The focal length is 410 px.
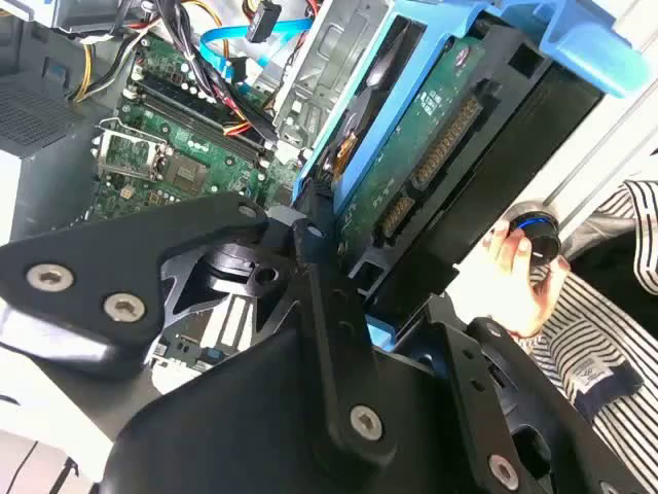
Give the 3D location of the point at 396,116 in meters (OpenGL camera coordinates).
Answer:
(0.022, 0.040, -0.127)

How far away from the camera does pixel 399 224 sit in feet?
0.373

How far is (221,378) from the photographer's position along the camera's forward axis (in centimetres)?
6.6

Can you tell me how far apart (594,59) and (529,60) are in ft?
0.041

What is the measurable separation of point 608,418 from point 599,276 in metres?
0.254

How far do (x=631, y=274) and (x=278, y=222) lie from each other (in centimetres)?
81.4

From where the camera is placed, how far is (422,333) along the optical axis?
0.106 m

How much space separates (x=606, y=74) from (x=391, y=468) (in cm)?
8.8

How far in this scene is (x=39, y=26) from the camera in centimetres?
39.6

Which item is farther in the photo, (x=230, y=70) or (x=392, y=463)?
(x=230, y=70)

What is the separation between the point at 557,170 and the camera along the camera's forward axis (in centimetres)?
47.1

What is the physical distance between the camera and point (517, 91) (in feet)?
0.305

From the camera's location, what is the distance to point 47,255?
0.067 meters

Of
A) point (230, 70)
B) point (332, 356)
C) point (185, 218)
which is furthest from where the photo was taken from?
point (230, 70)

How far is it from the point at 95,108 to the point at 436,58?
16.72 inches

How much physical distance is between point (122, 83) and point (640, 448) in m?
0.842

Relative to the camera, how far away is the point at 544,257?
1.554 feet

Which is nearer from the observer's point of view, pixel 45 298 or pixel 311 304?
pixel 45 298

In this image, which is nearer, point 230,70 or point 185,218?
point 185,218

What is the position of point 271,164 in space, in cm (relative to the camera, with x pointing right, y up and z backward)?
(-6.2, 9.1, -45.8)

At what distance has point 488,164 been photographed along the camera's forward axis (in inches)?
4.02

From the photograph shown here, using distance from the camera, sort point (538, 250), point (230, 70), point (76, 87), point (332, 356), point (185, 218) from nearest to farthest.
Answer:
point (332, 356)
point (185, 218)
point (230, 70)
point (76, 87)
point (538, 250)

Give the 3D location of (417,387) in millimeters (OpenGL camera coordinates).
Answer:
(19, -30, -85)
